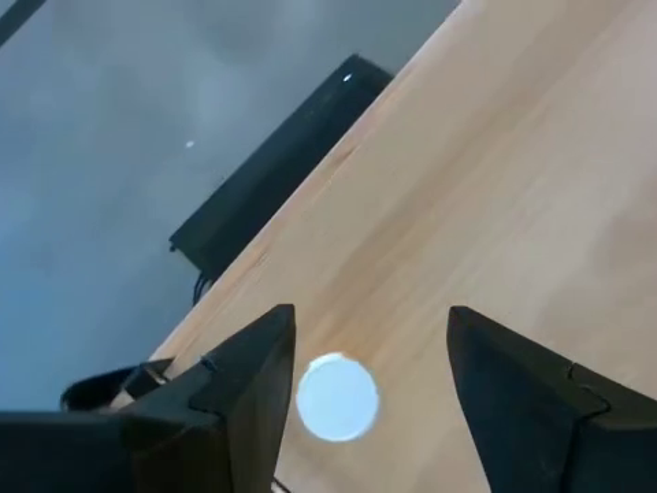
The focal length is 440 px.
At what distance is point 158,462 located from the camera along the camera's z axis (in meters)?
0.038

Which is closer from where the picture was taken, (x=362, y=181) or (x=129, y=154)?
(x=362, y=181)

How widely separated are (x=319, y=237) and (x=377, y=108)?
72 mm

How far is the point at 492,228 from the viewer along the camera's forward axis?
21.3 centimetres

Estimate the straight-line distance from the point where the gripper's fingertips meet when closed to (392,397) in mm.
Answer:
111

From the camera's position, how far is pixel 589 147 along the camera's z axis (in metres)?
0.215

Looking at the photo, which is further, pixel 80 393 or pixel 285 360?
pixel 80 393

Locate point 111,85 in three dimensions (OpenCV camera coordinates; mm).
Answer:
(-642, -476, 1324)

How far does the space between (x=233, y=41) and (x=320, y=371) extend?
1368 mm

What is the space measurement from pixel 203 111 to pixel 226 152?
0.146 m

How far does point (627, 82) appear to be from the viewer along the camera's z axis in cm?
21.8

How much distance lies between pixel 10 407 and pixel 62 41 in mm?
1070

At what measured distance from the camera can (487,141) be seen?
0.219 metres

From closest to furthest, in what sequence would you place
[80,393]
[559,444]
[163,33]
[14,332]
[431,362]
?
[559,444], [431,362], [80,393], [14,332], [163,33]

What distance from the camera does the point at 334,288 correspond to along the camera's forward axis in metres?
0.215

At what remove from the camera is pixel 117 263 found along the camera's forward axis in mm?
1242

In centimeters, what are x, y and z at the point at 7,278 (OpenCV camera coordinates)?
(-90.4, 9.1, 126.0)

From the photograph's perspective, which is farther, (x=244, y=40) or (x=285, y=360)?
(x=244, y=40)

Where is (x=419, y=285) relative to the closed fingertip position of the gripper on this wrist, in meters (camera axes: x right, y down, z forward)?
(0.031, -0.001, 0.103)

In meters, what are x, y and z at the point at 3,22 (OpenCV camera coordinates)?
(-0.998, -0.687, 1.379)

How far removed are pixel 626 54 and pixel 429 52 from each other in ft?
0.327

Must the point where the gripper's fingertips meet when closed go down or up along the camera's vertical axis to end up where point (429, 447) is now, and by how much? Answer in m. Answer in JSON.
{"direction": "down", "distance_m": 0.073}

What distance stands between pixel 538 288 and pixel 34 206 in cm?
143.8

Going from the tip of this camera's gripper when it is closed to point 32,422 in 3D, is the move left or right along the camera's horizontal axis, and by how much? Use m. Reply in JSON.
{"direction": "left", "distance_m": 0.036}

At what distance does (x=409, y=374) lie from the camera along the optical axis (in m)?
0.207

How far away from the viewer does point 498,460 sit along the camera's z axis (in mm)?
81

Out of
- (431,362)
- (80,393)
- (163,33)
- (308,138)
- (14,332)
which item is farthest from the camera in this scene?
(163,33)
